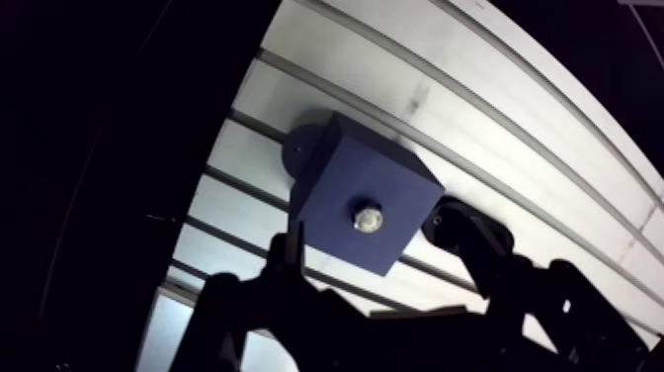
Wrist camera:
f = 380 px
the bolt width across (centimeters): 1.7
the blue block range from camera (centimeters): 22.4
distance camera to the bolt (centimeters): 23.0
